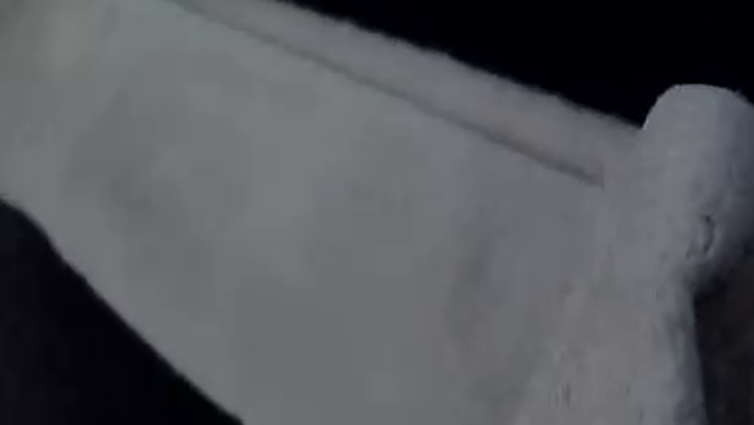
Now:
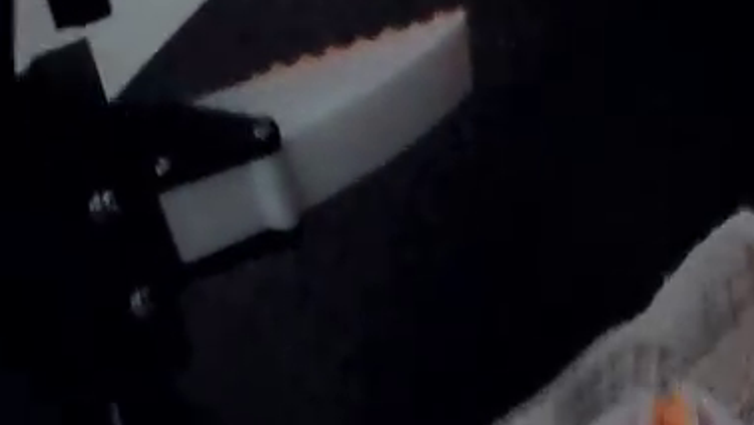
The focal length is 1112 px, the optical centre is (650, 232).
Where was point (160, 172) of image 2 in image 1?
out of view
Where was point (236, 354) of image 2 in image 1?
out of view
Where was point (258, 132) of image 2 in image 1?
out of view
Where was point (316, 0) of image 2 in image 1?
out of view
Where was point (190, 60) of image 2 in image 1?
out of view
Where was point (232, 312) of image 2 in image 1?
out of view
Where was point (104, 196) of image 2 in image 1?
out of view
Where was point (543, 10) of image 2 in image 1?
out of view
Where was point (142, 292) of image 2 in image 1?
out of view
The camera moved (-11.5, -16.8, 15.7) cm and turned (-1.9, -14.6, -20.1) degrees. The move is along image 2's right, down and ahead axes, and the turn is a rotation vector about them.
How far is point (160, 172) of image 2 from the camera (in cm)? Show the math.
In image 1: out of view, so can't triangulate
Depth by eye ≈ 16.3 cm
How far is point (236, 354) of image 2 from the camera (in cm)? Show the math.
In image 1: out of view, so can't triangulate
Depth by eye ≈ 31.4 cm
